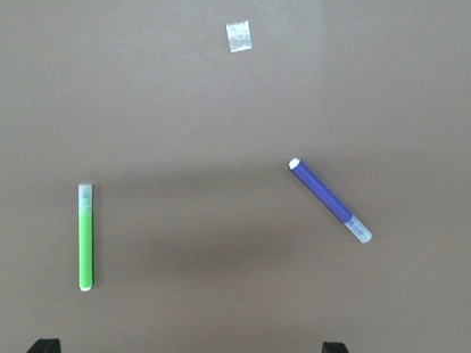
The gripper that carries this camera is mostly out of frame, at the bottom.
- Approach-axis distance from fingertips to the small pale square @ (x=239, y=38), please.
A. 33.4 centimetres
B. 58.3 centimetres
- A.
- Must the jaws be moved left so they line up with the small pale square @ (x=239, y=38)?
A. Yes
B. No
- B.
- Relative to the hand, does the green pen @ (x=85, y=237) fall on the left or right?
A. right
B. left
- B.
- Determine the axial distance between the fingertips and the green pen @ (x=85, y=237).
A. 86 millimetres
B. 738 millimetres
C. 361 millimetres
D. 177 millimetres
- C.
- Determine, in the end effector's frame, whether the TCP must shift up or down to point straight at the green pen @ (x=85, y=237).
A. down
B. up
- A.
